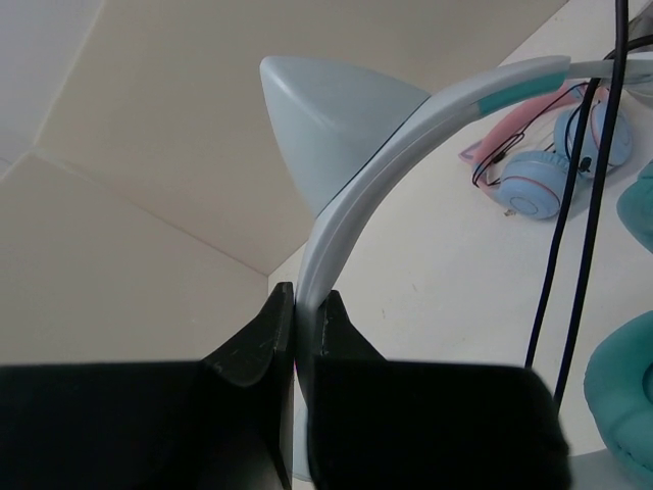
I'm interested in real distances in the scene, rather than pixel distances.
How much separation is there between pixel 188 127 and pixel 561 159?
1.942 ft

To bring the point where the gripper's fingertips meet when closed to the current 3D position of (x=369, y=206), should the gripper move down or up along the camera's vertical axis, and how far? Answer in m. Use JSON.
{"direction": "up", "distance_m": 0.028}

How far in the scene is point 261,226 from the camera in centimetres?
87.8

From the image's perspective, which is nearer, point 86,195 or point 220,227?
point 86,195

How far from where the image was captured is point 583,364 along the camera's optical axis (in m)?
0.374

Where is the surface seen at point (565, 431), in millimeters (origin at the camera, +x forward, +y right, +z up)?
(359, 217, -165)

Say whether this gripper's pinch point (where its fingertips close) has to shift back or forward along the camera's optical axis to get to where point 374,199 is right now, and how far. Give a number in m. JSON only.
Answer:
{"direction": "back", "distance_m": 0.041}

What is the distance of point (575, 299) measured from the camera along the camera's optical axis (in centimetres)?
39.8

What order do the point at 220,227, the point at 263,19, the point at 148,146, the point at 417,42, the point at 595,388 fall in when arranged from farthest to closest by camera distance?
the point at 220,227 → the point at 148,146 → the point at 417,42 → the point at 263,19 → the point at 595,388

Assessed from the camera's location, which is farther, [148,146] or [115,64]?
[148,146]

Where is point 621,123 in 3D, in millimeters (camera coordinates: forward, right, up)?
(414, 308, 131)

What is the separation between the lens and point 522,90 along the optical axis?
9.8 cm

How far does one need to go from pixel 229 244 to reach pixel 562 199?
67.2 centimetres

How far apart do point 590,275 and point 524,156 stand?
14.5 cm

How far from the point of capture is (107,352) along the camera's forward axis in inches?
23.41

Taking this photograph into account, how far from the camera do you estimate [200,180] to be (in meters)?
0.790

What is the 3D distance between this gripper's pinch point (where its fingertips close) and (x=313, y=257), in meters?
0.038

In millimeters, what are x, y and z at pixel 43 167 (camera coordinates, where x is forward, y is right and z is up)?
(719, -514, 146)

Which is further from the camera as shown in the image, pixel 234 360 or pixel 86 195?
pixel 86 195

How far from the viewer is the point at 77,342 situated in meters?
0.574

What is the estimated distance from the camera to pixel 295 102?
0.108 m

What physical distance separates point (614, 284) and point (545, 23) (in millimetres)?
492

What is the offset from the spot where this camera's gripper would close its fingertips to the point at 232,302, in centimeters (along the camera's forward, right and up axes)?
(69.4, -19.2, -9.7)

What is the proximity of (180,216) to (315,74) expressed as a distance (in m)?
0.796

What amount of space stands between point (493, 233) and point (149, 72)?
1.932 ft

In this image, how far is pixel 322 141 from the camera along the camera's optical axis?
0.351ft

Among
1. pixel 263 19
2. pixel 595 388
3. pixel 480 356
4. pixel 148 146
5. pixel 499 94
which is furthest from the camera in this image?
pixel 148 146
